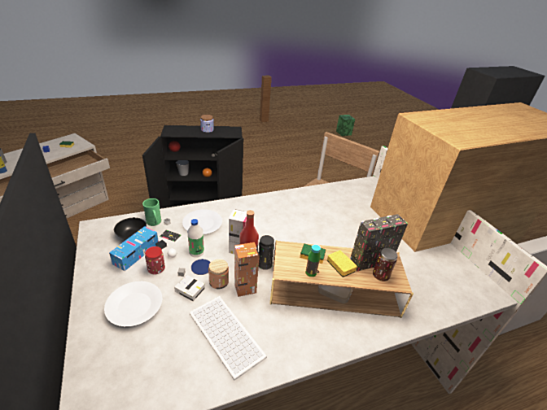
Input: Could you work out the distance between the keyboard at (228, 338) and the spot at (243, 276)? I need it in m. Leave out the unit.
Output: 0.22
Input: Could you work out the distance between the plate at (133, 303) and the box at (133, 248)? I need it in m. Leave out the unit.
Output: 0.24
Input: Could you work out the distance between the spot at (62, 181) and the spot at (124, 295)? I need it in m. Leave out the unit.
Output: 1.53
Input: Could you work out the distance between the spot at (510, 311) and the spot at (120, 317)? I need it in m. Leave out the unit.
Output: 1.57
Input: Could you work out the distance between the spot at (541, 395) and the spot at (260, 268)? I need it in m. Leave out the unit.
Output: 1.77
Input: Which of the spot at (541, 395) and the keyboard at (228, 338) is the camera farther from?
Output: spot at (541, 395)
Input: Give me the range from the camera to the plate at (133, 303). I need it in m. Leave out the unit.
Output: 1.26
Input: Distance from camera: which is greater, the spot at (120, 317) or the spot at (510, 311)?
Output: spot at (510, 311)
